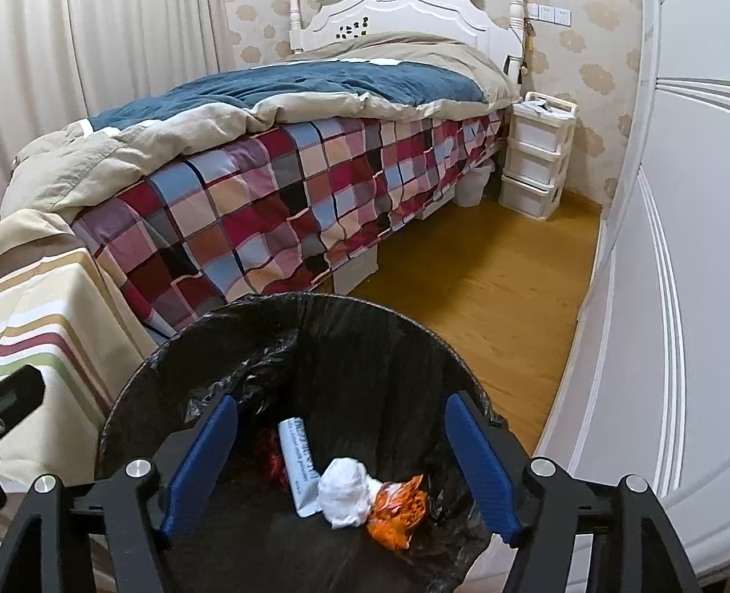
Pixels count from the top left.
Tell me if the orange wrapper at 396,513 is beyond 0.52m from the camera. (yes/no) No
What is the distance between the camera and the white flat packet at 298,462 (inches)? Around 11.0in
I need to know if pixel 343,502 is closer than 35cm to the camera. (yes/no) Yes
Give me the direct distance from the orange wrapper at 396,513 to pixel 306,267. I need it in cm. Around 56.6cm
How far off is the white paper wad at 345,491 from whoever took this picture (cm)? Around 25.6cm
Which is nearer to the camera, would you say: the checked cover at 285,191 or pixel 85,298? Pixel 85,298
